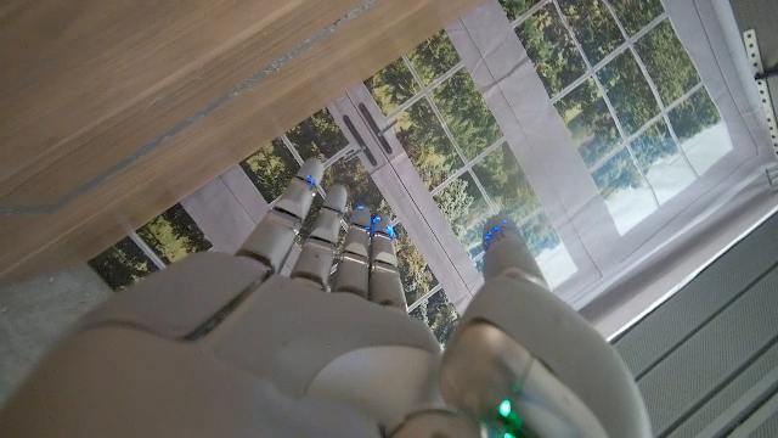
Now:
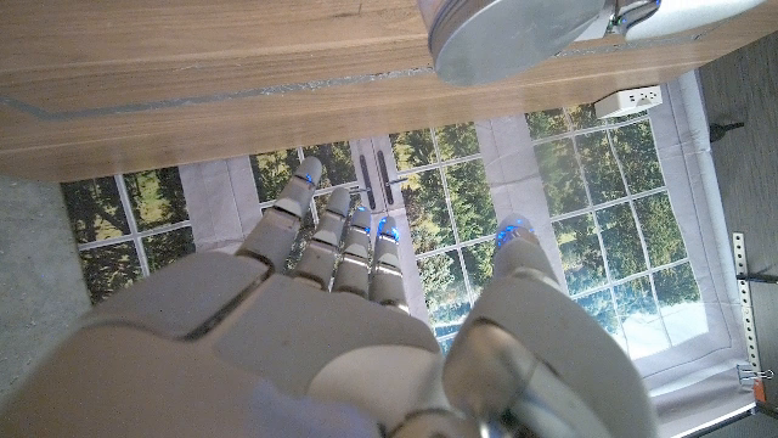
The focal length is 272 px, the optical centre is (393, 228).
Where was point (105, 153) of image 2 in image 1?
[111, 220]
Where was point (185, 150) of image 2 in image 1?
[180, 184]
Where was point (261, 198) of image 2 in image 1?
[268, 199]
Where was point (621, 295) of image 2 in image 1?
[639, 147]
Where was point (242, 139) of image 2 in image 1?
[226, 150]
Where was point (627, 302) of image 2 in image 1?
[646, 152]
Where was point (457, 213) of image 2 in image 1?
[457, 134]
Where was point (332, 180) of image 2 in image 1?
[326, 153]
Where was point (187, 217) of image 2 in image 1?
[210, 244]
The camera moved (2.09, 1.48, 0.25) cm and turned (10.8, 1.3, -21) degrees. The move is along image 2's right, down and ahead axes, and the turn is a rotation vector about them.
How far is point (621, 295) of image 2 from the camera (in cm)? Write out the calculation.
In image 1: (639, 147)
Lens distortion: small
Corrected for the turn = (639, 147) rotated by (-10.8, -1.3, 21) degrees = (630, 289)
Disparity in x = 630 - 621 = 9 px, too small to triangulate
Estimated depth ~ 70.5 cm
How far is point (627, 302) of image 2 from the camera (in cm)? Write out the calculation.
In image 1: (646, 152)
Lens distortion: small
Corrected for the turn = (646, 152) rotated by (-10.8, -1.3, 21) degrees = (635, 296)
Disparity in x = 635 - 627 = 8 px, too small to triangulate
Estimated depth ~ 70.6 cm
